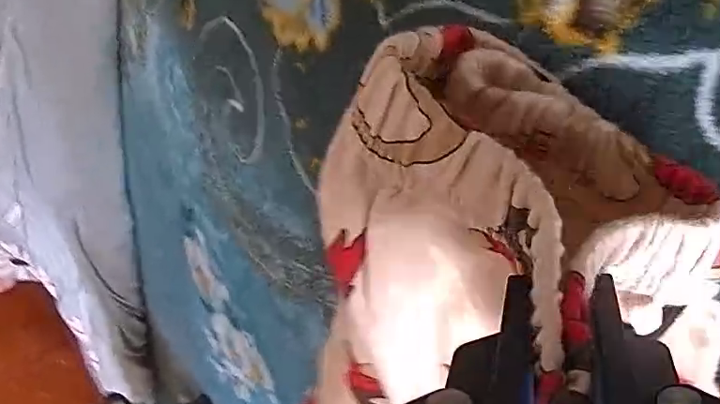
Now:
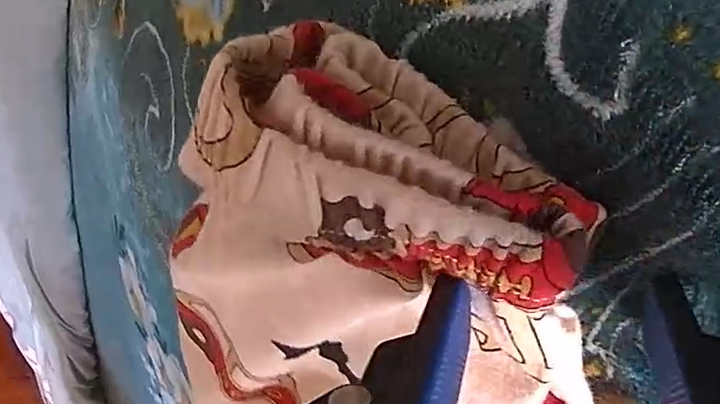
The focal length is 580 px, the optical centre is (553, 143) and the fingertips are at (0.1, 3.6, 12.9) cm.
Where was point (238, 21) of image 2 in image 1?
[347, 32]
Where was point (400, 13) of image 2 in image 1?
[545, 53]
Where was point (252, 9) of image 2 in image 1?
[364, 24]
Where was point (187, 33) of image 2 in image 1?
[278, 35]
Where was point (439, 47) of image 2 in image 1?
[588, 89]
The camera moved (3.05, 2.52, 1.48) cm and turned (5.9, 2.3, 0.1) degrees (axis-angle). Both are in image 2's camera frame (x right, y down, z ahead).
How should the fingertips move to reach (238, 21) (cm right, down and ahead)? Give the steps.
In image 1: (347, 32)
Lens distortion: too large to triangulate
Estimated depth ≈ 18.4 cm
Right of the camera ≈ -11.4 cm
Down from the camera ≈ -4.4 cm
From the fingertips = (right, down, depth) - fingertips = (-11.4, -4.4, 18.4) - (0.1, 3.6, 12.9) = (-11.5, -8.0, 5.5) cm
Between the fingers? no
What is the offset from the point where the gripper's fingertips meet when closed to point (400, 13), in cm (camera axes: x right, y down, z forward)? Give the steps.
In image 1: (545, 53)
Lens distortion: small
Without the rotation = (545, 53) rotated by (-5.9, -2.3, -0.1) degrees = (522, 113)
Disparity in x = 522 - 400 = 122 px
Pixels from centre = 522 - 553 = -31 px
Depth = (focal length · move right - pixels from centre · move ahead) / disparity = (580 · 3.05 - (-31) · 1.48) / 122 = (1769 - (-45.88)) / 122 = 1814.88 / 122 = 14.9 cm
Right of the camera ≈ -4.1 cm
Down from the camera ≈ -3.5 cm
From the fingertips = (right, down, depth) - fingertips = (-4.1, -3.5, 14.9) - (0.1, 3.6, 12.9) = (-4.2, -7.1, 2.0) cm
Between the fingers? no
